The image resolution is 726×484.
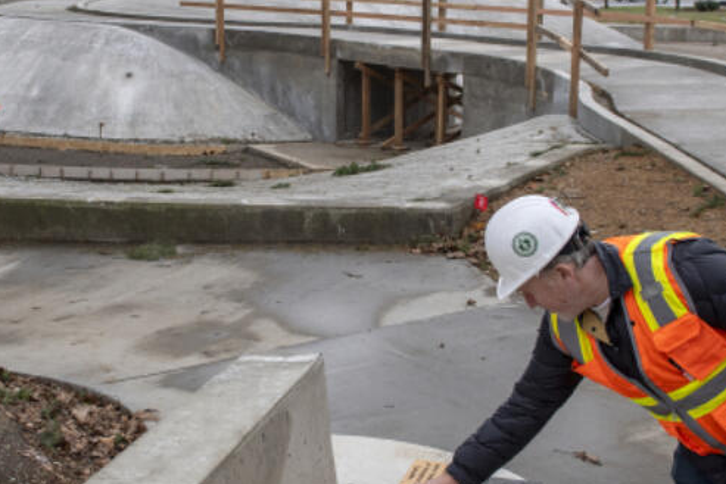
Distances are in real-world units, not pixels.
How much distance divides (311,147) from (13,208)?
1179 centimetres

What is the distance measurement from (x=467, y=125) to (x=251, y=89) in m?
6.50

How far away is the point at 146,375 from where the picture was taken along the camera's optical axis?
5.95 metres

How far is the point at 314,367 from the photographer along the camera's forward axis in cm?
339

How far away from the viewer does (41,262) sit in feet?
27.4

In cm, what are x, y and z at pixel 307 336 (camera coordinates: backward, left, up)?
(-663, 33, -55)

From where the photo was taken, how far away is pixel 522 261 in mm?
2790

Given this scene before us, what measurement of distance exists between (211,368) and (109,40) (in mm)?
18642

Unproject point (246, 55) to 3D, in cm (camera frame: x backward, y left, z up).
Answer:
(-2310, 241, 385)

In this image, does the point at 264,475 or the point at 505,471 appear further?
the point at 505,471

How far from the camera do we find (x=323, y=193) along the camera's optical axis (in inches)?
404

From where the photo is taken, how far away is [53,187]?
401 inches

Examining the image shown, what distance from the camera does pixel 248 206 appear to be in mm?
8689

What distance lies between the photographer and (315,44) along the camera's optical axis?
21.8m

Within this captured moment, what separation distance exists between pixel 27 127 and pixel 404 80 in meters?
7.40

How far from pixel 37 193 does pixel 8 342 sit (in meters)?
2.87

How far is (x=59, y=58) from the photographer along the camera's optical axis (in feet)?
76.4

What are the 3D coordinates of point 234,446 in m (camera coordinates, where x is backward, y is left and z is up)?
(-2.75, 0.31, -0.49)

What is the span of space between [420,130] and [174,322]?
16.0 metres
